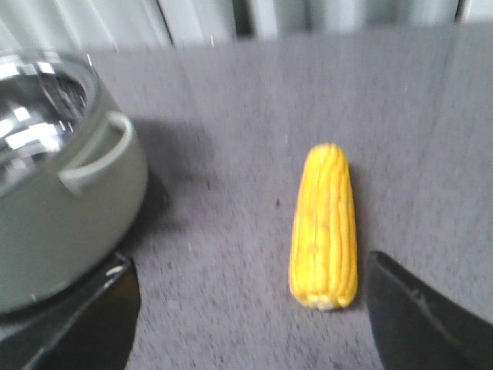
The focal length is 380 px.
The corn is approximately five centimetres in width.
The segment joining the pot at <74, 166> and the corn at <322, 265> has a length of twenty centimetres.
